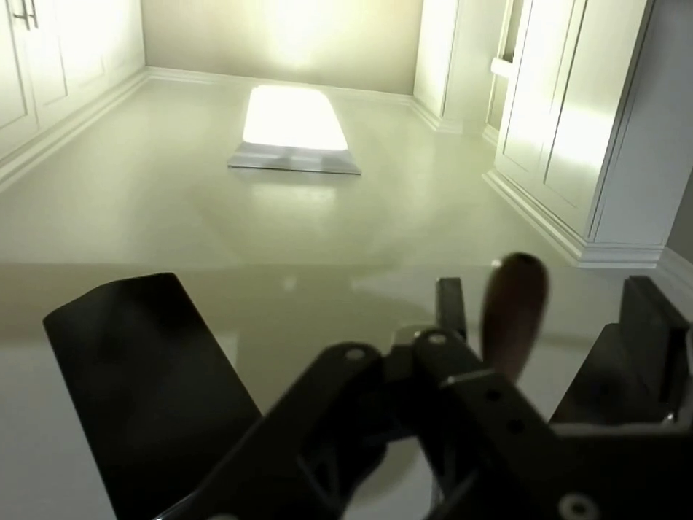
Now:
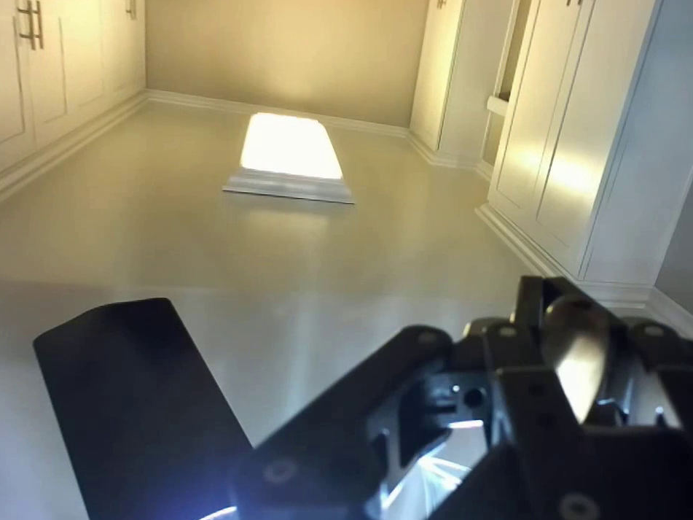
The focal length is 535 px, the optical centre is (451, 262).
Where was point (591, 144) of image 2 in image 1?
[598, 103]
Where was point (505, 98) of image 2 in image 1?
[509, 59]
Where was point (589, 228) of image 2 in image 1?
[598, 189]
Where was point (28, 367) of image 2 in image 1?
[41, 346]
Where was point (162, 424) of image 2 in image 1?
[172, 395]
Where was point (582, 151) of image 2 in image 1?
[589, 111]
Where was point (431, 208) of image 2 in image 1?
[438, 176]
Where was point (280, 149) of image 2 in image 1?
[283, 123]
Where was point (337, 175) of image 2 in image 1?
[342, 146]
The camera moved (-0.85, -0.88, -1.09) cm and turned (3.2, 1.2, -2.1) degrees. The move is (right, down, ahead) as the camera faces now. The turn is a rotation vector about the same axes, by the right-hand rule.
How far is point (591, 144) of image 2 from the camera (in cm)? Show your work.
Same point in image 1: (598, 103)
Lens distortion: small
Without the rotation = (598, 103) rotated by (-3.2, -1.2, 2.1) degrees = (589, 141)
Parallax in y = 141 - 144 = -3 px, too small to triangulate
Depth by eye ≈ 180.8 cm
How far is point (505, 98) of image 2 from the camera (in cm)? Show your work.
Same point in image 1: (509, 59)
Lens distortion: small
Without the rotation = (509, 59) rotated by (-3.2, -1.2, 2.1) degrees = (503, 95)
Parallax in y = 95 - 98 = -3 px, too small to triangulate
Depth by eye ≈ 359.3 cm
